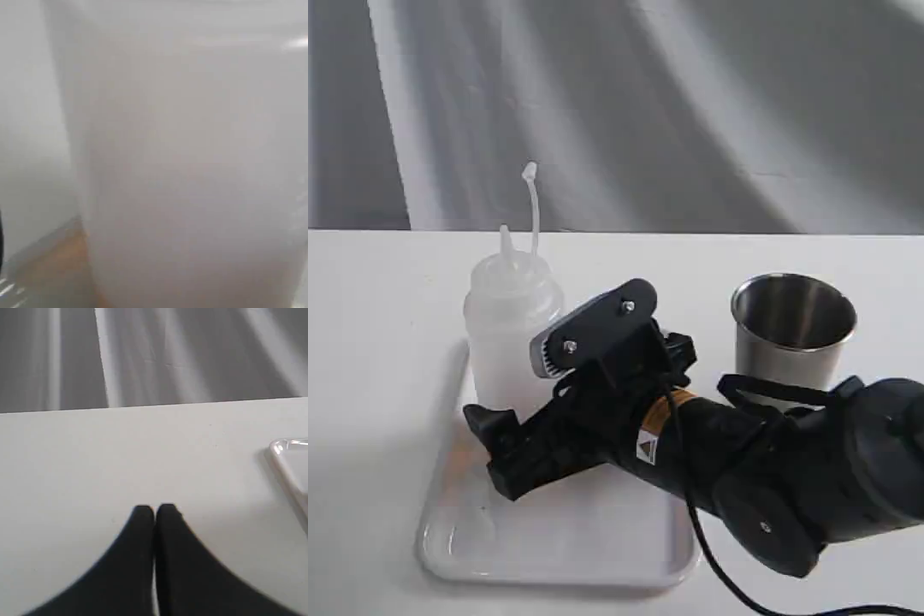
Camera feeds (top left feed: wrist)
Where along the depth axis is the spot at (106, 131), counting from the camera? 25.8 cm
Can you measure the spot at (300, 93) to the spot at (92, 74)? 13.6 cm
Is it the spot at (176, 273) or the spot at (31, 84) that's farther from the camera? the spot at (31, 84)
Could you estimate how far the spot at (101, 50) is from the camera? 31.7 cm
Let me know the depth of the spot at (221, 202). 22.3 cm
Work out how far the spot at (92, 74) is from the camera's viewpoint. 29.7 cm
Can you tell how far the spot at (300, 93) is from the camera? 29.5 cm
